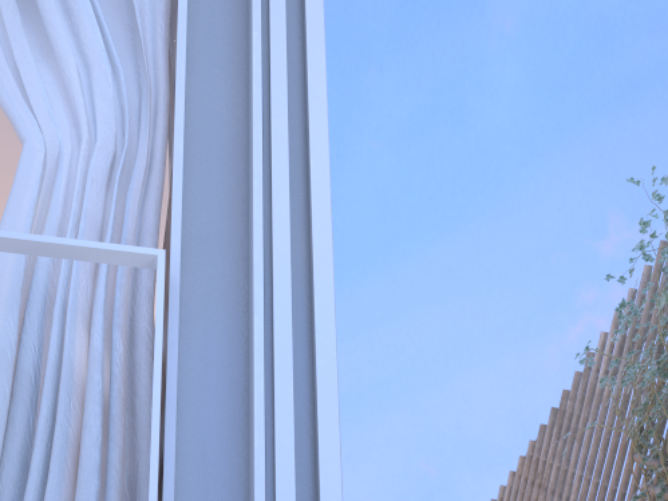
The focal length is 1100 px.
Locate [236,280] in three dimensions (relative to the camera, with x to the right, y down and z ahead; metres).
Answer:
(-0.10, 0.03, 1.27)

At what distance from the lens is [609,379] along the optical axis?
4381 millimetres

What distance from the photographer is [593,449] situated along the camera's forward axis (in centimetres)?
436

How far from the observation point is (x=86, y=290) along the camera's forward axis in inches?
50.9

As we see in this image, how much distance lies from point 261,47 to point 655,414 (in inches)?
108

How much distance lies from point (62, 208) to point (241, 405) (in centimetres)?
36

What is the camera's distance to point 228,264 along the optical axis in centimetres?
128

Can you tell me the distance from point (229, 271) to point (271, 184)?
0.09 m

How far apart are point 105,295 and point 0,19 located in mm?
442

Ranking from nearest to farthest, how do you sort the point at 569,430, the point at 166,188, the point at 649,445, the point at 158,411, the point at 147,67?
1. the point at 158,411
2. the point at 147,67
3. the point at 166,188
4. the point at 649,445
5. the point at 569,430

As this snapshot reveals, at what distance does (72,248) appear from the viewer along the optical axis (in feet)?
3.70

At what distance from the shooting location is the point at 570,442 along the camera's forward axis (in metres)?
4.59

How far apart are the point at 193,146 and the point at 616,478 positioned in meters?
3.10

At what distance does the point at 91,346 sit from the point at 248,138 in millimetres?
320

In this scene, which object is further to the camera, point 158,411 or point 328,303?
point 328,303

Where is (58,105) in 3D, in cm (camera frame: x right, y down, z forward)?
(-32, -15, 150)

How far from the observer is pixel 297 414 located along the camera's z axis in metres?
1.10

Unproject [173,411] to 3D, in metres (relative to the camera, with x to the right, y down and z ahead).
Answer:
(-0.15, 0.13, 1.04)

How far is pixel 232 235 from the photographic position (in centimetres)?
131

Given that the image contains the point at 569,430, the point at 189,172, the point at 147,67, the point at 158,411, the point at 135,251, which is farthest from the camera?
the point at 569,430

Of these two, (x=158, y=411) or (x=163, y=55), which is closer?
(x=158, y=411)

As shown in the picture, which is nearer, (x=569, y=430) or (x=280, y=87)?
(x=280, y=87)

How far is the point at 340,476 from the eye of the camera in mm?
1022
